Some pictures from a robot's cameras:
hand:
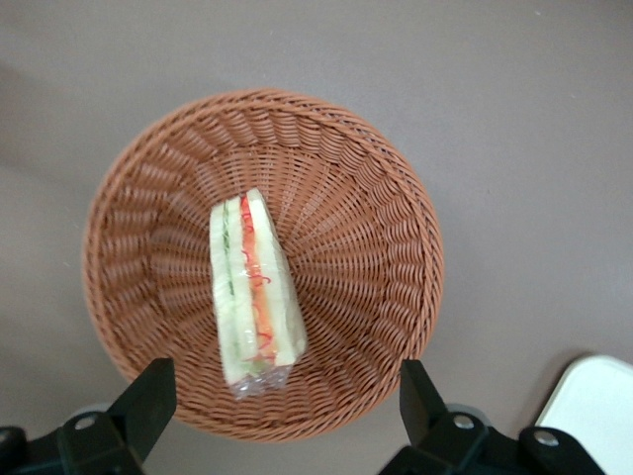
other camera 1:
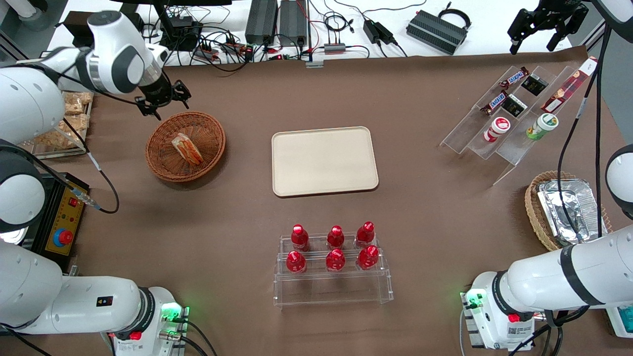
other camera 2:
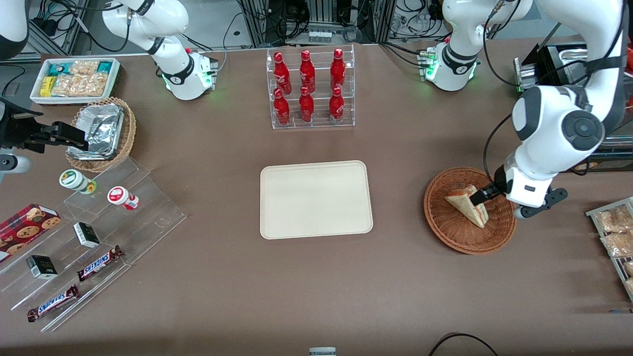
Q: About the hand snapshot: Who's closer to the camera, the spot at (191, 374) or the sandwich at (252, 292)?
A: The sandwich at (252, 292).
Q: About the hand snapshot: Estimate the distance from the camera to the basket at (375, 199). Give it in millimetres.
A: 333mm.
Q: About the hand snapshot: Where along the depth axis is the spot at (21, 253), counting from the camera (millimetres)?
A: 358mm.
